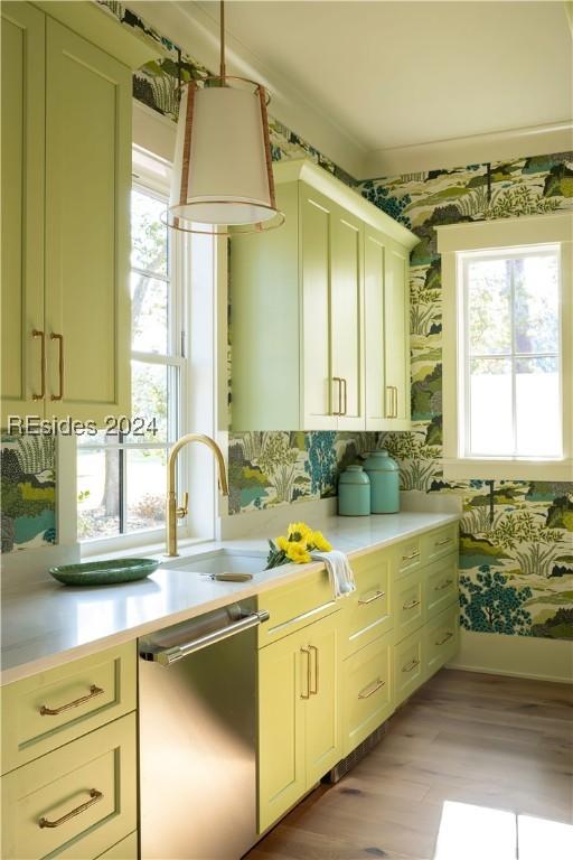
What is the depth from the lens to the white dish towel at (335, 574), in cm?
280.9
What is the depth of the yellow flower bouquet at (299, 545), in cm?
275.2
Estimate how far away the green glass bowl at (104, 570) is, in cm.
229.1
